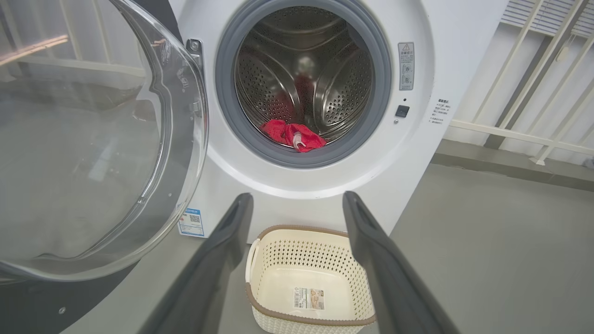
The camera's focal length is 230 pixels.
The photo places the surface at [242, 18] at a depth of thirty-eight centimetres.
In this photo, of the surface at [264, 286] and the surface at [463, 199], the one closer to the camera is the surface at [264, 286].
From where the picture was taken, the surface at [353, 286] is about sixty centimetres away.
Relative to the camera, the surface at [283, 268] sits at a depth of sixty-five centimetres.
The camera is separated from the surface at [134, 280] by fifty-seven centimetres.
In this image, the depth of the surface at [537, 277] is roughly seventy-three centimetres.
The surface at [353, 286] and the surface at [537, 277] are sixty-nine centimetres apart.
